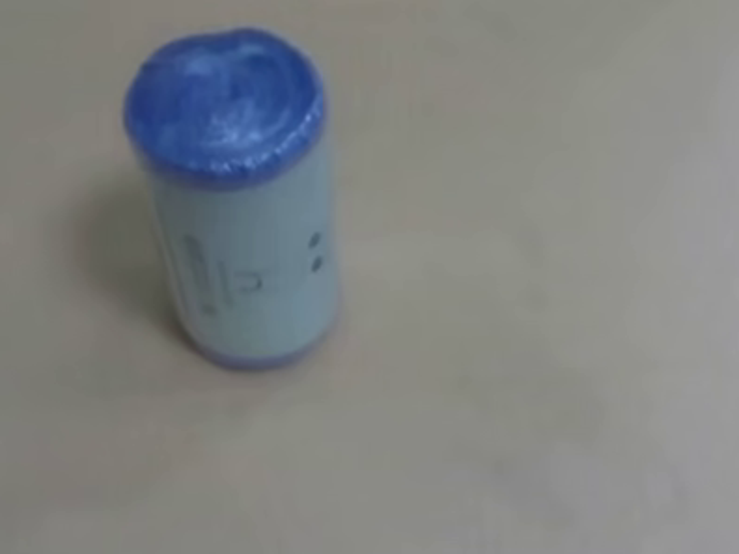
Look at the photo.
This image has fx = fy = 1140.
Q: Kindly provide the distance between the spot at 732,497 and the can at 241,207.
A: It's about 8.2 in.
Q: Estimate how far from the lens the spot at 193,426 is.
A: The spot at 193,426 sits about 17.0 in away.
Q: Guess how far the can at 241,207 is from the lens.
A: Roughly 14.5 in from the viewpoint.
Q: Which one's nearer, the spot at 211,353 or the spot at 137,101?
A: The spot at 137,101 is nearer.
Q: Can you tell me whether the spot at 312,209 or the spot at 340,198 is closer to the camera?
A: the spot at 312,209
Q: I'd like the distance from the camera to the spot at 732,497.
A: The depth is 16.3 in.
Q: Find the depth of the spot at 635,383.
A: Estimated at 17.5 in.
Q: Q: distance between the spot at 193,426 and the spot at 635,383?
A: I get 6.8 in.
